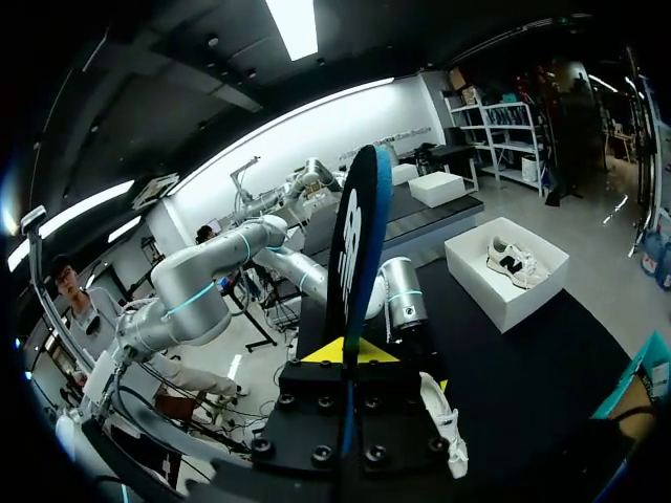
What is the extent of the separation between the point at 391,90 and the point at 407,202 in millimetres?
3702

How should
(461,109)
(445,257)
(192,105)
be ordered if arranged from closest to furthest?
(445,257) → (192,105) → (461,109)

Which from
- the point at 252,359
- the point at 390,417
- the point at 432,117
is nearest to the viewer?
the point at 390,417

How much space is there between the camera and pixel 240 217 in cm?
169.4

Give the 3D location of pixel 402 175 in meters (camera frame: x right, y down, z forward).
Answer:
(0.559, -0.912, 2.278)

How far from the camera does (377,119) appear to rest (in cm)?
390.2

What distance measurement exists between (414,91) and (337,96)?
1.70 m

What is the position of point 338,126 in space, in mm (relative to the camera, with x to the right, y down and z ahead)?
(-274, -2687, 3921)

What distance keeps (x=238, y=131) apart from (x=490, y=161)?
546.6cm

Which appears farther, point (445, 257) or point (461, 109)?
point (461, 109)

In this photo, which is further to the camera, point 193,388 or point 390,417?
point 193,388

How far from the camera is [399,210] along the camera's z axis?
1.60m

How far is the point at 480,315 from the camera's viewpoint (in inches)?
23.53

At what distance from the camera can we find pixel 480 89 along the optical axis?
2.35 m

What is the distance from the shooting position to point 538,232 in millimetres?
1796

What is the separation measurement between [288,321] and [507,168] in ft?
14.66

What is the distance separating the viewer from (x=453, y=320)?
635mm

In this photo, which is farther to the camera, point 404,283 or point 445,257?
point 445,257

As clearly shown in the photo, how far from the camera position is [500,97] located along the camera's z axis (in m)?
2.11

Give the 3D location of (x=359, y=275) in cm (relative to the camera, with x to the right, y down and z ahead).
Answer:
(0.3, 0.7, 8.4)

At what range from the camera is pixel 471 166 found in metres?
3.04

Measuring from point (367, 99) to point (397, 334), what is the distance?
472.7cm

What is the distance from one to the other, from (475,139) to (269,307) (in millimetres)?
5076
